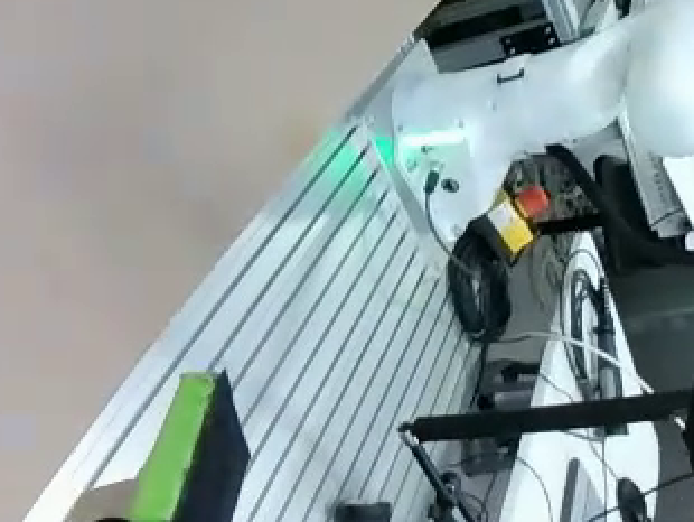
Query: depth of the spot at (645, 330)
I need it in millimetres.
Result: Looks like 3140 millimetres.
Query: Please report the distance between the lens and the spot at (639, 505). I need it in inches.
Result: 48.2 inches or so.
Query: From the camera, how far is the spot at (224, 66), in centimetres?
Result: The spot at (224, 66) sits about 50.2 centimetres away.
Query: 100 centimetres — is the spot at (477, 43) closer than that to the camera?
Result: No.
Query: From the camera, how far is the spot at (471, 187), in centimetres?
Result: The camera is 99.3 centimetres from the spot at (471, 187).
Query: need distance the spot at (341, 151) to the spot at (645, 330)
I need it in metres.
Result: Roughly 2.596 metres in a straight line.
